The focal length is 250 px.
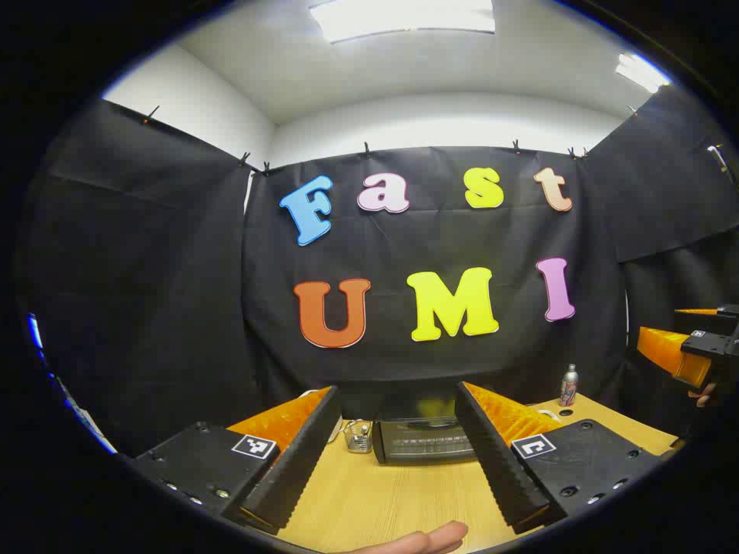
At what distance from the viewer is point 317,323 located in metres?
0.951

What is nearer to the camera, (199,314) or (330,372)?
(199,314)

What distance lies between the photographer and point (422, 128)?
132.0cm

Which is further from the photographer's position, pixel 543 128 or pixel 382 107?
pixel 382 107

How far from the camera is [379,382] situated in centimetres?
86.9

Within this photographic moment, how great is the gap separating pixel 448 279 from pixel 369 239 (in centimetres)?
36.1

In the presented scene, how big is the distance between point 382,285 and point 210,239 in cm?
74.0

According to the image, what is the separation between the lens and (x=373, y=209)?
1.005m

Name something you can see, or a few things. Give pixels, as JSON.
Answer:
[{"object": "wooden table", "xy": [388, 500]}]

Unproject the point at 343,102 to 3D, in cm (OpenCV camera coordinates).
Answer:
(-26.9, -160.7, 152.4)

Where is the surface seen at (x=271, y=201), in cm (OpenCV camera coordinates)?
(-48.8, -41.3, 109.1)

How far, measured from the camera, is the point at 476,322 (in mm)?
855

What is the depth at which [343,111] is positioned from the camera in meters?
1.457

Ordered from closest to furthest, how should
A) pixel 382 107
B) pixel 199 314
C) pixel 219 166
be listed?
pixel 199 314 → pixel 219 166 → pixel 382 107

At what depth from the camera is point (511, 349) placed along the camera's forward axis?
78.9 centimetres

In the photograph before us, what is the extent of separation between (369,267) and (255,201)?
2.249 feet

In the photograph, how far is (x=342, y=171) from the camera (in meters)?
1.066

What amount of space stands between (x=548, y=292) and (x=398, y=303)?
0.613 metres
